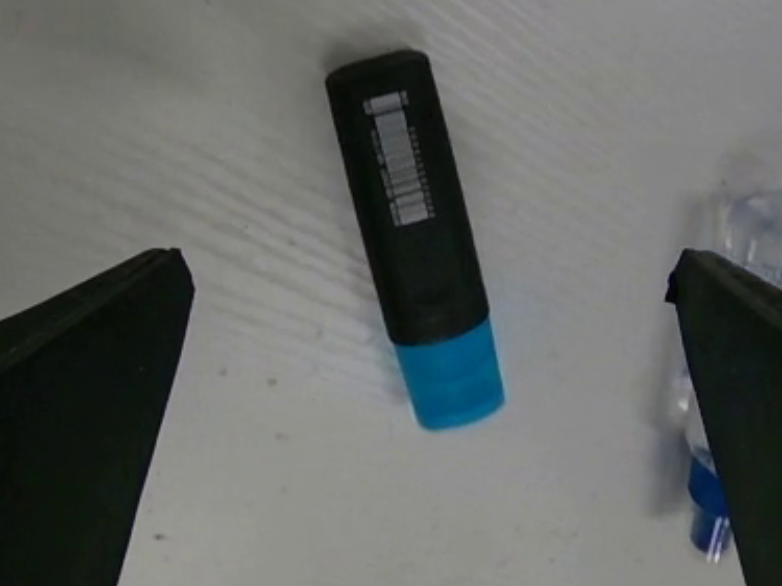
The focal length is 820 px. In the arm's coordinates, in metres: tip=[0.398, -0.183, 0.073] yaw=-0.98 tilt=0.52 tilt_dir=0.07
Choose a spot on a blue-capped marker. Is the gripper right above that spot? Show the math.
Blue-capped marker: at (403, 178)
Spot straight below the gripper: (385, 173)
Offset right in the image ≈ 0.005 m
Offset up in the image ≈ -0.002 m
Image right, in the arm's axes = (cos(yaw), sin(yaw)) = (cos(-0.98), sin(-0.98)) = (0.557, -0.830)
Image up, in the arm's axes = (-sin(yaw), cos(yaw)) = (0.830, 0.557)
Move = offset right × image right + offset up × image up = 0.005 × (0.557, -0.830) + (-0.002) × (0.830, 0.557) = (0.001, -0.005) m
Goal = tip + move = (0.398, -0.183) + (0.001, -0.005) = (0.399, -0.188) m
Length of the move = √(0.001² + (-0.005)²) = 0.005 m
Lined up (within 0.02 m)? 0.005 < 0.02, so yes
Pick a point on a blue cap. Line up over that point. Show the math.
Blue cap: at (453, 384)
Spot straight below the gripper: (385, 173)
Offset right in the image ≈ 0.015 m
Offset up in the image ≈ -0.063 m
Image right, in the arm's axes = (cos(yaw), sin(yaw)) = (cos(-0.98), sin(-0.98)) = (0.557, -0.830)
Image up, in the arm's axes = (-sin(yaw), cos(yaw)) = (0.830, 0.557)
Move = offset right × image right + offset up × image up = 0.015 × (0.557, -0.830) + (-0.063) × (0.830, 0.557) = (-0.044, -0.048) m
Goal = tip + move = (0.398, -0.183) + (-0.044, -0.048) = (0.354, -0.231) m
Length of the move = √((-0.044)² + (-0.048)²) = 0.065 m
Already lined up (within 0.02 m)? 0.065 ≥ 0.02, so no
